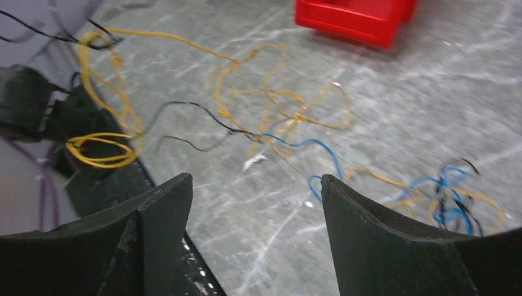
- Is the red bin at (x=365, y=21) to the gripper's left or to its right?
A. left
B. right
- B
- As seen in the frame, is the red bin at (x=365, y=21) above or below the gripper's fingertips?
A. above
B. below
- A
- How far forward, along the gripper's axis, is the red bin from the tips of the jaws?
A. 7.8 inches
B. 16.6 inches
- A
